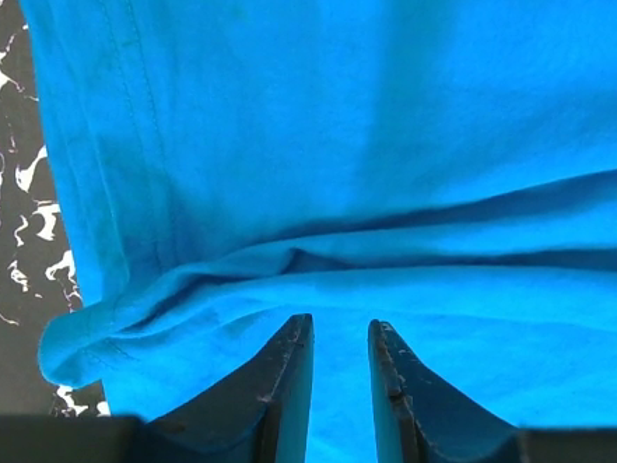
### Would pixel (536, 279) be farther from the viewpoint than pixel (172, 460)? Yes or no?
yes

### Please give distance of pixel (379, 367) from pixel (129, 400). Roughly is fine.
0.16 m

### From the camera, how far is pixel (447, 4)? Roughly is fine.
0.14 m

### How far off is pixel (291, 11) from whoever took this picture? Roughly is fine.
0.15 m

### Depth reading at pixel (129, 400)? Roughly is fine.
0.24 m

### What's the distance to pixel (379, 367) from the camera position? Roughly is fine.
0.12 m

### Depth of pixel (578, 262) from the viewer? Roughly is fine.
0.16 m

